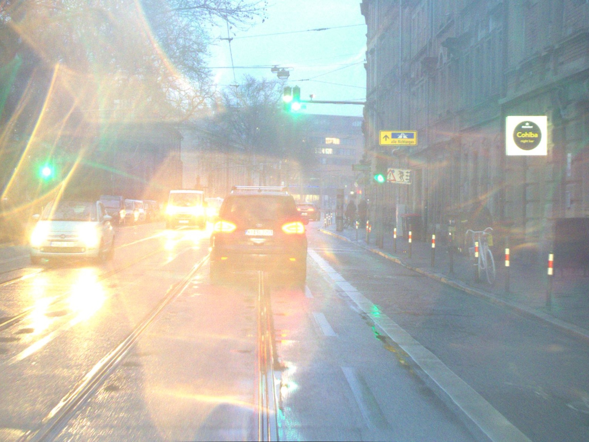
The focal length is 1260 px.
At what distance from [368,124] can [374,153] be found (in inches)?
41.2

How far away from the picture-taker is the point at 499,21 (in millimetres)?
37843

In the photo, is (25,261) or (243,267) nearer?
(243,267)

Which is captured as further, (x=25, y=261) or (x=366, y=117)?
(x=366, y=117)

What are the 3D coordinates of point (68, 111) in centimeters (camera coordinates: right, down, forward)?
(-1200, -577, 6668)

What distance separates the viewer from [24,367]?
1129cm

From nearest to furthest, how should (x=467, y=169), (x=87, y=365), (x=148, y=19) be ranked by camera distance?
(x=87, y=365)
(x=148, y=19)
(x=467, y=169)

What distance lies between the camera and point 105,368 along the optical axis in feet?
37.6

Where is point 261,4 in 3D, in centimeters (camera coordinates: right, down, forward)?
(-112, -731, 4288)

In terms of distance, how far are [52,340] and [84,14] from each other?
28.5 metres

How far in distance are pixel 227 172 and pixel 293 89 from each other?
22575 mm

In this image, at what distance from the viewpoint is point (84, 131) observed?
62796mm

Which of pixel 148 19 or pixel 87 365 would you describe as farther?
pixel 148 19

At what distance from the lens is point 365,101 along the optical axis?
4521 cm

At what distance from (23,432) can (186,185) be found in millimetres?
14835

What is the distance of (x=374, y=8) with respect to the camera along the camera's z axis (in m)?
44.7

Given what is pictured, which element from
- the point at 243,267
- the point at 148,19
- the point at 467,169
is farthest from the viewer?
the point at 467,169

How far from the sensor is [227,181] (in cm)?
2288

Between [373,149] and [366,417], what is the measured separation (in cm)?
3662

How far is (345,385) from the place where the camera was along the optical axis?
1053cm

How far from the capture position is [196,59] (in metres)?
62.8

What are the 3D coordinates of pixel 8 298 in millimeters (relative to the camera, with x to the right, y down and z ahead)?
(-4233, 1133, 18627)

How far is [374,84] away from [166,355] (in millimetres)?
33299
